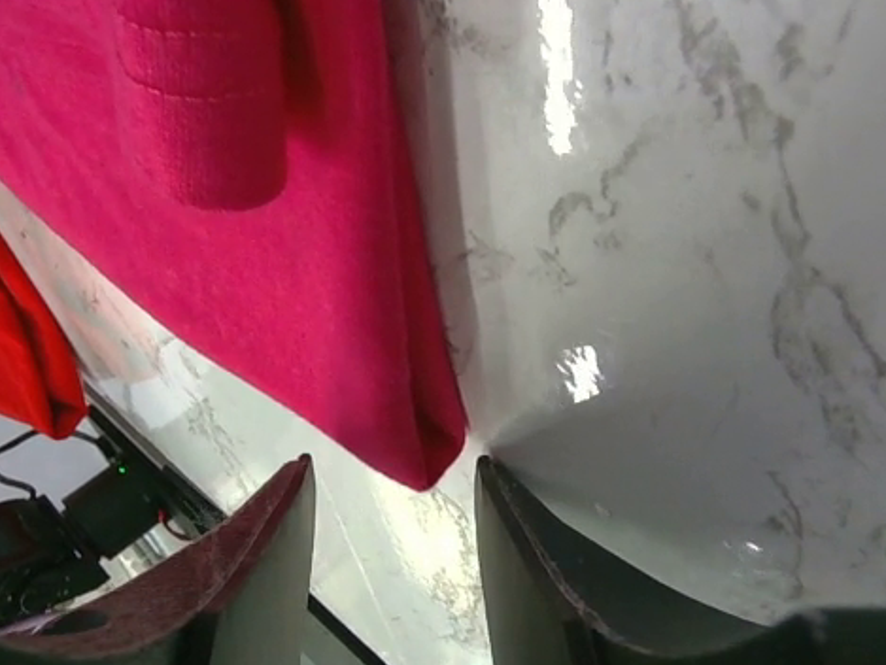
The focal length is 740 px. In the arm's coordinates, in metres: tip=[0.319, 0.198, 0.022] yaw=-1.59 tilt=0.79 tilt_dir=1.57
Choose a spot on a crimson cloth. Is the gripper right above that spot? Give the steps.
Crimson cloth: pixel (170, 80)
Where the gripper would land: (395, 476)
Error right in the image ≈ -0.016 m
Error up in the image ≈ 0.086 m
Image right, in the arm's axes = (cos(yaw), sin(yaw)) = (cos(-1.59), sin(-1.59)) = (-0.019, -1.000)
Image up, in the arm's axes = (-sin(yaw), cos(yaw)) = (1.000, -0.019)
Move = error right * image right + error up * image up = -0.016 * (-0.019, -1.000) + 0.086 * (1.000, -0.019) = (0.086, 0.014) m
New position = tip + move = (0.319, 0.198) + (0.086, 0.014) = (0.405, 0.212) m
Length of the move = sqrt(0.086^2 + 0.014^2) = 0.087 m
Lined up (within 0.02 m)? 0.087 >= 0.02, so no
